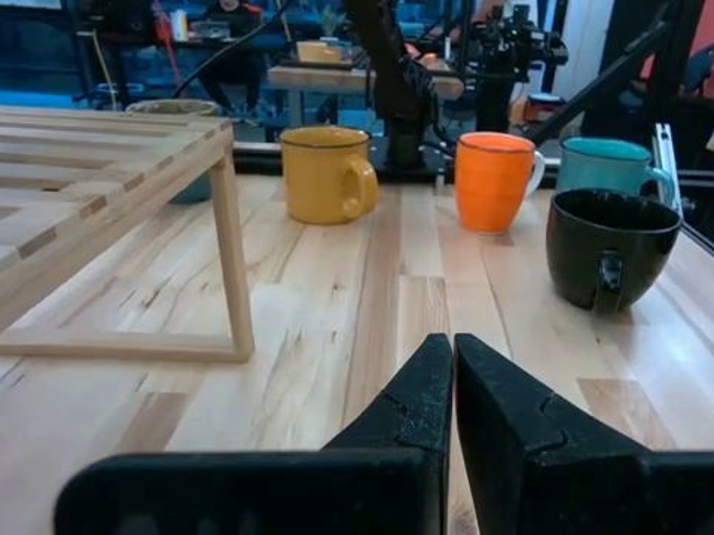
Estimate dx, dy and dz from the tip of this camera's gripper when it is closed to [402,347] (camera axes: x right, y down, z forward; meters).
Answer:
(0.015, 0.044, 0.277)

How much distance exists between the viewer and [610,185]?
552mm

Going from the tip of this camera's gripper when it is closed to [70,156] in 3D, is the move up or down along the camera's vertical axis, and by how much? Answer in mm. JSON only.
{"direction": "up", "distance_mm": 66}

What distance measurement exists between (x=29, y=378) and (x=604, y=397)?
1.334 feet

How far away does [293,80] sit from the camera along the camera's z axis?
7.226ft

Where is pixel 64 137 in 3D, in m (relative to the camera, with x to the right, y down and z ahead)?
(-0.136, -0.061, 0.239)

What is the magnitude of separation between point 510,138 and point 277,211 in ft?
1.013

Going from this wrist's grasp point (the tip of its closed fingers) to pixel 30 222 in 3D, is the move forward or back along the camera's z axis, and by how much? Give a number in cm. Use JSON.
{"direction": "forward", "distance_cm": 4.5}

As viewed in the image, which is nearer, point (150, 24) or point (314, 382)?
point (314, 382)

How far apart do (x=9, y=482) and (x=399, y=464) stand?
13.08 inches

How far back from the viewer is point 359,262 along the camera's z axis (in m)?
0.512

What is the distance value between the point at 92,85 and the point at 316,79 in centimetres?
339.1

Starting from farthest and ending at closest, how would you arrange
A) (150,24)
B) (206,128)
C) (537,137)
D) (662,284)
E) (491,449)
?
(150,24) → (537,137) → (662,284) → (206,128) → (491,449)

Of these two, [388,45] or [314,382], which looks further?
[388,45]

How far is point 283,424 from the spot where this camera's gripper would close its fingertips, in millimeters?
236

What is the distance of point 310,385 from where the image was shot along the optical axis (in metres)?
0.347

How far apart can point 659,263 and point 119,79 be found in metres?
5.010

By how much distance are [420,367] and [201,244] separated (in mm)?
492

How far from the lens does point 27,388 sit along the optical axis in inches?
13.66

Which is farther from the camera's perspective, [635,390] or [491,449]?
[635,390]

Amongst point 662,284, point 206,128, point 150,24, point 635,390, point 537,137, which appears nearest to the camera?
point 206,128

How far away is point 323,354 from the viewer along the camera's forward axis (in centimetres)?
37.9

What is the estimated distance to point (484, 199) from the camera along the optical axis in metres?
0.559

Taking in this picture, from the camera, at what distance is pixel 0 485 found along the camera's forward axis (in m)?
0.282

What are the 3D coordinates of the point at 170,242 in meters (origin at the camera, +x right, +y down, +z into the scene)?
(-0.200, -0.026, 0.543)

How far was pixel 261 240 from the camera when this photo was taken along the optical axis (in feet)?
1.833

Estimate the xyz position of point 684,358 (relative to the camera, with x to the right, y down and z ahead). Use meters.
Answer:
(0.269, 0.075, 0.365)
